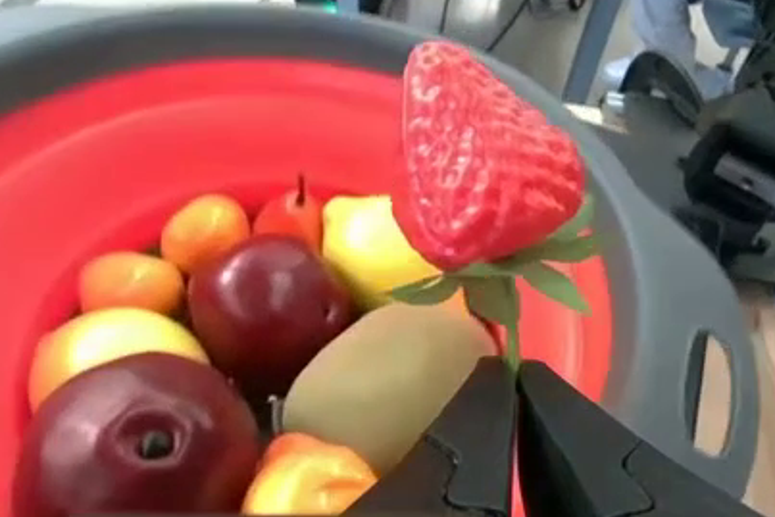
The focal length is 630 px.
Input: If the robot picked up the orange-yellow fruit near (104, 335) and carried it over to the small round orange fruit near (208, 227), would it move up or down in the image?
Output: up
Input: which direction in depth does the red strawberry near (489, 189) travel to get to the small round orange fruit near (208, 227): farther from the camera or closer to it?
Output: farther
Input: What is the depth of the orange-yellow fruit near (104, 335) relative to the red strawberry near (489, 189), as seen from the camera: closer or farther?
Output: farther
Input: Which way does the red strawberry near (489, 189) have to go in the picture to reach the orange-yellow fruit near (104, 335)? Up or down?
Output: down
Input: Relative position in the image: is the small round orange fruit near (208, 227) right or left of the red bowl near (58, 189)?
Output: right
